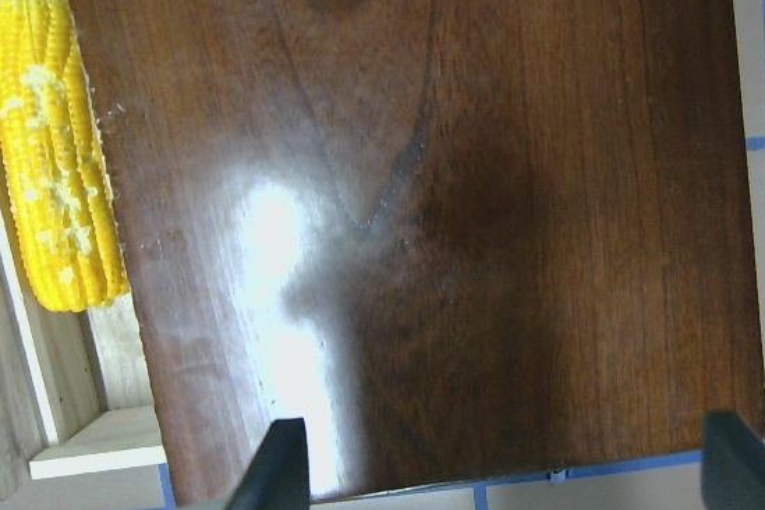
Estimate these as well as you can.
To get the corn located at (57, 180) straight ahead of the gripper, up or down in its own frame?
It's up.

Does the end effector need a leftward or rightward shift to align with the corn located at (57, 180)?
Confirmed: left.

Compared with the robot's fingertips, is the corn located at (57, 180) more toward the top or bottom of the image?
The corn located at (57, 180) is nearer the top of the image than the robot's fingertips.

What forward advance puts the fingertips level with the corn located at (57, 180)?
The corn located at (57, 180): 5.8 inches.

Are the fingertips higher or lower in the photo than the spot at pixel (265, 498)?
The fingertips are higher in the photo.

